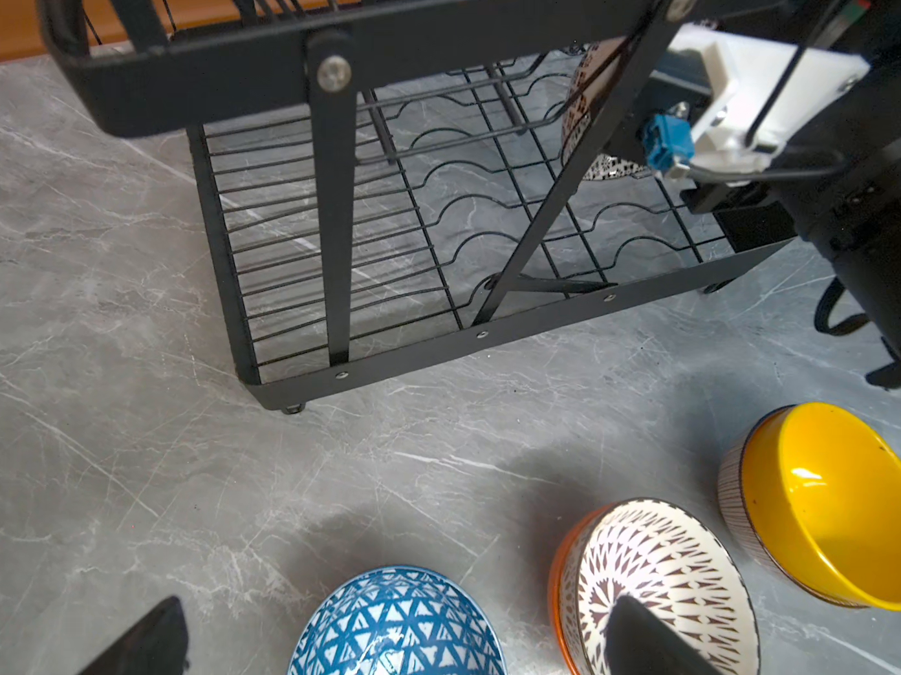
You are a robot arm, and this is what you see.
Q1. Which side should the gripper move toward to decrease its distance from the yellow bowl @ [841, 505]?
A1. right

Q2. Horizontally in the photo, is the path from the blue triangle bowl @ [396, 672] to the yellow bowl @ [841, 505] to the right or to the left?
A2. right

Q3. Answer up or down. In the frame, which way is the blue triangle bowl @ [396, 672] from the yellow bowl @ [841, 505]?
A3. down

